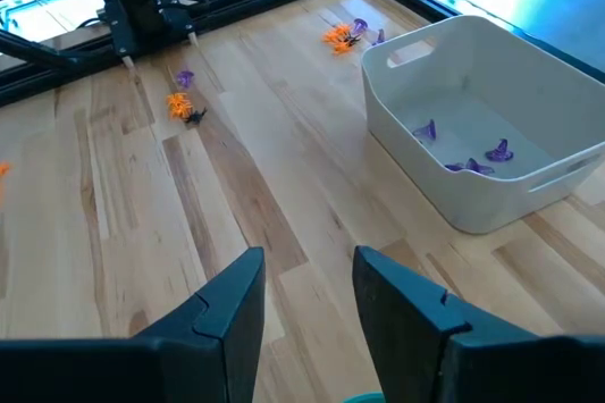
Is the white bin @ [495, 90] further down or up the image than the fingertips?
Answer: Up.
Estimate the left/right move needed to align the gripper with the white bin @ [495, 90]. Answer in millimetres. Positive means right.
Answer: 211
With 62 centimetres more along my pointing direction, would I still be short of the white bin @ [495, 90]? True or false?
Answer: False.
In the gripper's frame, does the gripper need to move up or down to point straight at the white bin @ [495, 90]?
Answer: up
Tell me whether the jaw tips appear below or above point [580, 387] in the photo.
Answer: Above.
